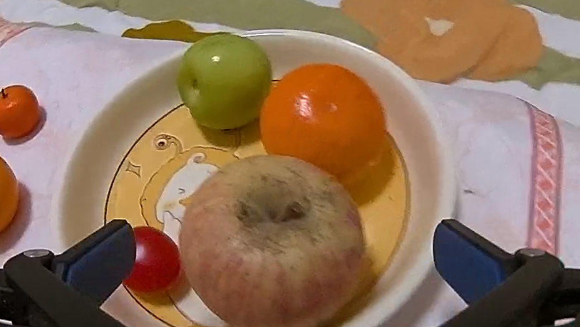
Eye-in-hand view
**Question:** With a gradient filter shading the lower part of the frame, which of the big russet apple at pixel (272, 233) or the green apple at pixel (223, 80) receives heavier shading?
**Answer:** the big russet apple

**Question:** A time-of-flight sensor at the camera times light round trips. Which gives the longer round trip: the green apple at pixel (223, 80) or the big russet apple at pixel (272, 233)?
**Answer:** the green apple

